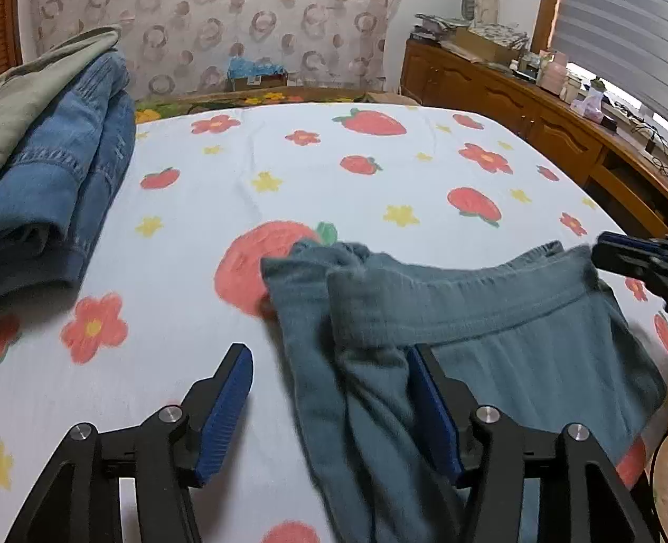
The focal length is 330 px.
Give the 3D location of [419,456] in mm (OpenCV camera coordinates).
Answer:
(28, 61, 93)

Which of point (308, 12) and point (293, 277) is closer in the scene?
point (293, 277)

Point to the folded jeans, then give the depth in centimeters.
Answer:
[58,193], 12.5 centimeters

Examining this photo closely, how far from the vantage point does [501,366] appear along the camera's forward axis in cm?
12.9

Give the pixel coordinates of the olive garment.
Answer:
(5, 124)

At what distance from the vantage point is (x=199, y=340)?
0.15 meters

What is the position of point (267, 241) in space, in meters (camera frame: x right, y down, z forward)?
(-0.041, -0.018, 0.197)

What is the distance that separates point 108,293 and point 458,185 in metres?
0.28

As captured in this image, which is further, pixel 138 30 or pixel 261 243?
pixel 138 30

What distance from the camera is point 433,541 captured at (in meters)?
0.07

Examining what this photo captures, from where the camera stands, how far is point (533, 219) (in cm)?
24.8

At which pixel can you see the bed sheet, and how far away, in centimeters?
(317, 182), 24.6 centimeters

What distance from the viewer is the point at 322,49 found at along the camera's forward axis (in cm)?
169.0

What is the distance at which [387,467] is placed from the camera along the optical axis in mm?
93

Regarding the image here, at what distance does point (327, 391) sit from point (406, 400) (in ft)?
0.10

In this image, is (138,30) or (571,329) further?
(138,30)

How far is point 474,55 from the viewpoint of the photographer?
55.04 inches

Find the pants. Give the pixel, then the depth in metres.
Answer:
[470,335], 0.136 metres

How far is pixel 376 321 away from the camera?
11.4cm

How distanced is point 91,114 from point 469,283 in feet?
0.88

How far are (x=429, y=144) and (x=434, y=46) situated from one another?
1906mm
